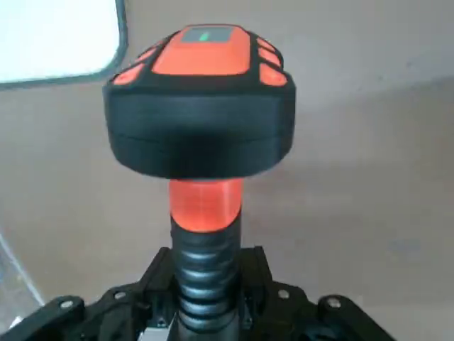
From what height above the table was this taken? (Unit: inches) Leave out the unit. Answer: 11.5
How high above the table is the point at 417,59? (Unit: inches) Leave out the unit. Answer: 0.0
